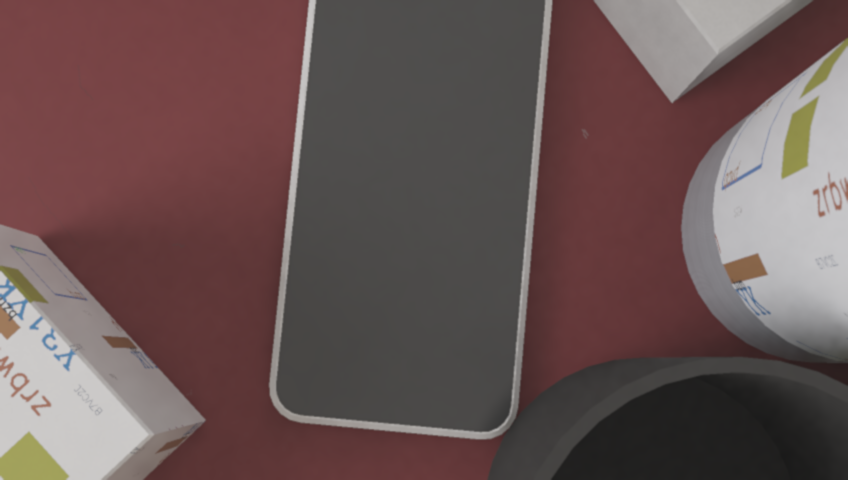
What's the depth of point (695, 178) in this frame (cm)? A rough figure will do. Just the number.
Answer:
35
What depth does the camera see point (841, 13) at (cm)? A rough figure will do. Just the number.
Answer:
36
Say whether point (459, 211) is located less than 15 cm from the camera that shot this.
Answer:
no
